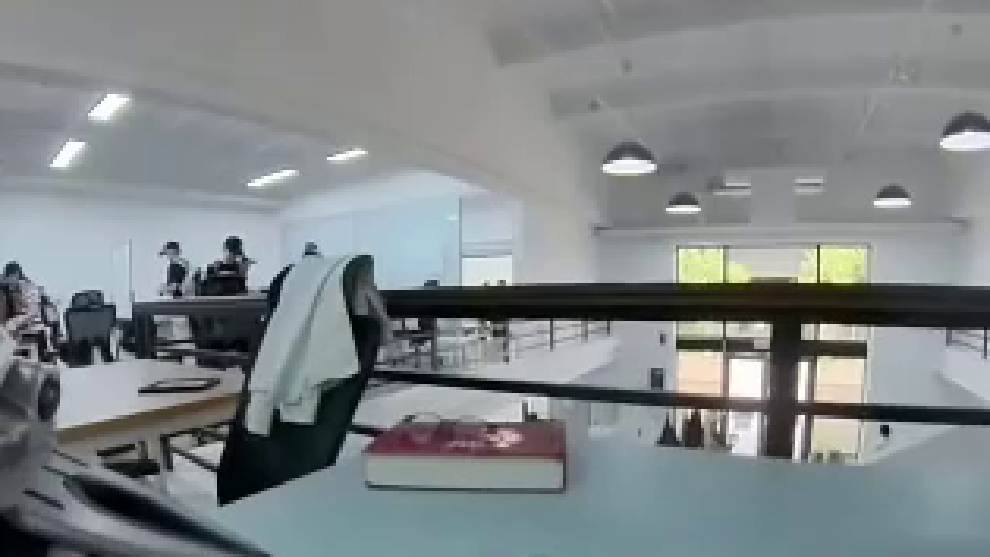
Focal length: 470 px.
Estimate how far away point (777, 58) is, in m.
4.313
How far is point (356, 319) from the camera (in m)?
0.962
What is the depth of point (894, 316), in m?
0.757
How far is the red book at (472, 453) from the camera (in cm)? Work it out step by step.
True span ≈ 27.3 cm
Edge pixels: (366, 451), (564, 456)
Apparent span = √((564 - 366)² + (456 - 451)²) = 198 px
Depth = focal length × true span / apparent span = 470 × 27.3 / 198 = 64.8 cm
